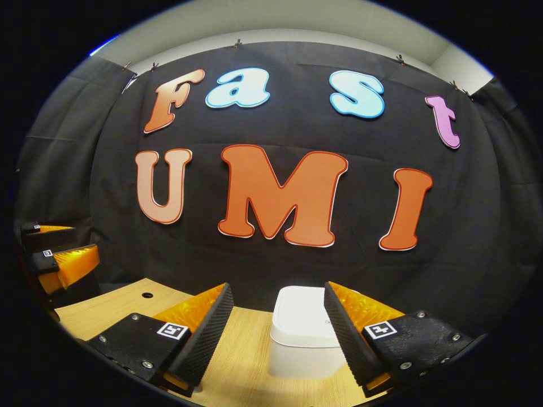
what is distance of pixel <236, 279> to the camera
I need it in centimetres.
57.2

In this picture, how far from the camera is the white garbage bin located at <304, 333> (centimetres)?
21.3

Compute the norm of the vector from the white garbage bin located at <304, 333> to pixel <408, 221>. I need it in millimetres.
478

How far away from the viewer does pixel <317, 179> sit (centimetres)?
46.6

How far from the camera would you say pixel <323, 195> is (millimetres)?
470

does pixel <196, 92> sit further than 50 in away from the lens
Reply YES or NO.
NO.

